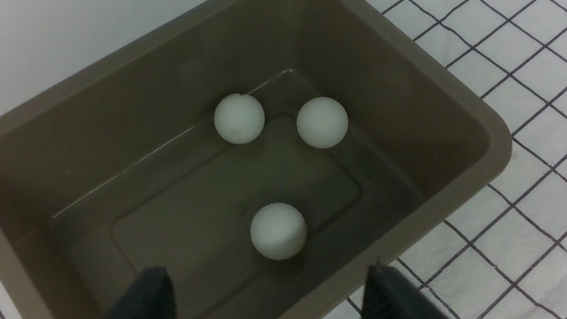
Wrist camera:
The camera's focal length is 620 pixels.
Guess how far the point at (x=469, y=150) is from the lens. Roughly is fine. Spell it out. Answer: Forty-two centimetres
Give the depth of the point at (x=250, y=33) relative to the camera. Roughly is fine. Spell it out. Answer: Forty-eight centimetres
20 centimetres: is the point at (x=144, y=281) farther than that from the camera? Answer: No
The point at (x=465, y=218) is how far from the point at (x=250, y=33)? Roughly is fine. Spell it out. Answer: Twenty-one centimetres
